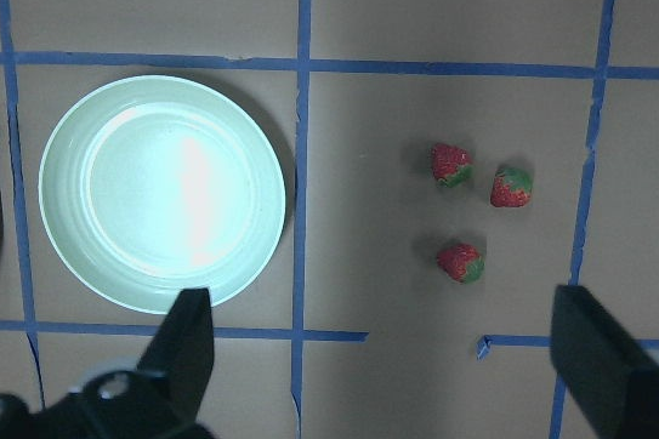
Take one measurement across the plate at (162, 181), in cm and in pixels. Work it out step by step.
Real span ≈ 19.7 cm
Edge pixels: (42, 211), (280, 174)
Apparent span = √((280 − 42)² + (211 − 174)²) = 241 px
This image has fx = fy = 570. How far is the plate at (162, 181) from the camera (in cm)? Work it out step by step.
Distance from the camera = focal length × real span / apparent span = 570 × 19.7 / 241 = 46.6 cm
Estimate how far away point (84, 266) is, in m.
0.47
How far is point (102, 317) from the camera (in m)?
0.50
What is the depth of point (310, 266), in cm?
48.8
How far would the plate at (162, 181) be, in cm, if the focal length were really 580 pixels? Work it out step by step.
Distance from the camera = focal length × real span / apparent span = 580 × 19.7 / 241 = 47.4 cm
